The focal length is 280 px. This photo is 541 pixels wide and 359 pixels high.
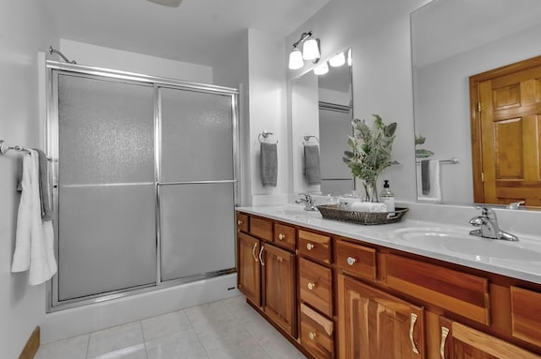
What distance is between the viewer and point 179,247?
2.43m

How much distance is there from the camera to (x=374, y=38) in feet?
6.17

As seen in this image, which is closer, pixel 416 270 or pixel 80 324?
pixel 416 270

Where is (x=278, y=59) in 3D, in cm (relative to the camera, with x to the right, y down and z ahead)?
(8, -123, 281)

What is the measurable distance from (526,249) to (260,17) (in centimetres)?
247

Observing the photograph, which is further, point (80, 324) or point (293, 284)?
point (80, 324)

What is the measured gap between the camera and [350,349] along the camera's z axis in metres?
1.28

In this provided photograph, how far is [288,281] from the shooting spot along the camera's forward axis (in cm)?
172

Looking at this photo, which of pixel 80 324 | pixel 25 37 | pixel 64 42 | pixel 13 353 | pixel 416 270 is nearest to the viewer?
pixel 416 270

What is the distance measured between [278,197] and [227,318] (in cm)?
115

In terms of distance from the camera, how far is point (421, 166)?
1.60m

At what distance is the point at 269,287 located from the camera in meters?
1.96

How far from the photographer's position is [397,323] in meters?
1.06

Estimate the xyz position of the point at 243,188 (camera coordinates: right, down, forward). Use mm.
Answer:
(-266, 93, 2727)

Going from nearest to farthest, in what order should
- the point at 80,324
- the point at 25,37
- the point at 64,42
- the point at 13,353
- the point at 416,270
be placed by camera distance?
the point at 416,270 → the point at 13,353 → the point at 25,37 → the point at 80,324 → the point at 64,42

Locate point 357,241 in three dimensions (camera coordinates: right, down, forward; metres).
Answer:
(0.39, 0.28, 1.26)

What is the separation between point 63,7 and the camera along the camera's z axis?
7.38 feet

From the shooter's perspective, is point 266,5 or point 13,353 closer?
point 13,353

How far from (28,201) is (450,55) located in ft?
7.93

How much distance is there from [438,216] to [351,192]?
653mm

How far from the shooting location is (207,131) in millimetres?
2560

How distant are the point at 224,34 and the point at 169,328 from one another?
106 inches

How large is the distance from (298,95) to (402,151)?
1272 mm
